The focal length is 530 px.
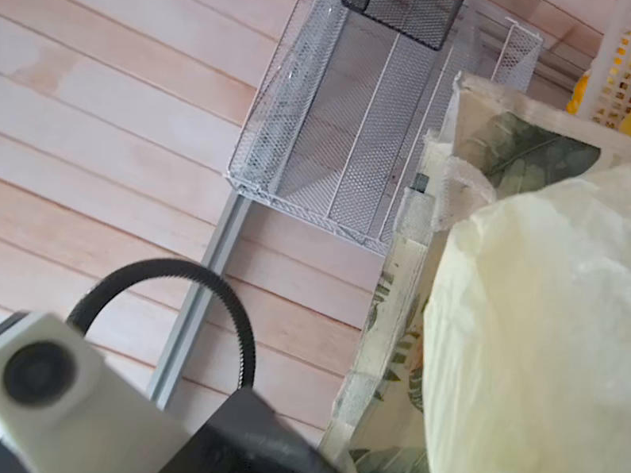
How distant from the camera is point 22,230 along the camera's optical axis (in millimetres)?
786

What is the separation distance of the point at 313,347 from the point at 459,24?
0.45 metres

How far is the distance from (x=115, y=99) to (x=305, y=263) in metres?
0.33

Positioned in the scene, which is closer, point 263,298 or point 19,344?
point 19,344

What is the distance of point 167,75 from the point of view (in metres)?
0.80

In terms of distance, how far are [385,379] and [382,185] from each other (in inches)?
17.37

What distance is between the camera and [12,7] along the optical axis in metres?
0.81

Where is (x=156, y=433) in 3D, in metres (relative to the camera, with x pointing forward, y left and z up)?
(0.238, 0.062, -0.077)

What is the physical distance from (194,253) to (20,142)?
0.838ft

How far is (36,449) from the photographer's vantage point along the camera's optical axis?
21.0 centimetres

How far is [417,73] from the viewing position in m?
0.67

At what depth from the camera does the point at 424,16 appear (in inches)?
25.53

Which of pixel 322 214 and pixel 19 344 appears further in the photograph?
pixel 322 214

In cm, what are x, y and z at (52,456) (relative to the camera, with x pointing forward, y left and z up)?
(21.3, 9.0, -7.4)

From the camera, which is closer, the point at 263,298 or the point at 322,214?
the point at 322,214

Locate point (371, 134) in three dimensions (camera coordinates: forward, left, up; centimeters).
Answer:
(68.1, -7.6, 12.1)

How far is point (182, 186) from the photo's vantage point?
784 mm

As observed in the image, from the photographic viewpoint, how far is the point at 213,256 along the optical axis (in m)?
0.74

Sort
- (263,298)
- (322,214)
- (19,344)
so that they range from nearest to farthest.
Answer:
(19,344), (322,214), (263,298)

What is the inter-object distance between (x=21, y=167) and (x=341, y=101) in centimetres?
42.5

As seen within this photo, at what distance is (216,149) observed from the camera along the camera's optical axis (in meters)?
0.79

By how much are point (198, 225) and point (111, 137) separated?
6.18 inches

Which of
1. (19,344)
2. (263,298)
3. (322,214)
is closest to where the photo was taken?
(19,344)
